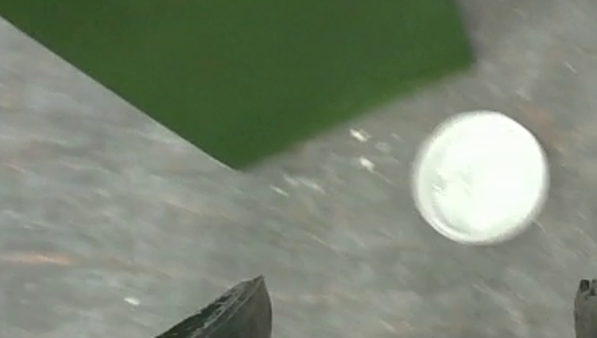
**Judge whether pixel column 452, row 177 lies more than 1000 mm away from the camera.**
No.

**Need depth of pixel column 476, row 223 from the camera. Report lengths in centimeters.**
47.8

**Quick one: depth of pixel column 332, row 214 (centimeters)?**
53.5

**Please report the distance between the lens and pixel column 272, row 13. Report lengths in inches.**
16.9

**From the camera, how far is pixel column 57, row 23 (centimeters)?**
40.6

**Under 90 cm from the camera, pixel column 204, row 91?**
Yes.

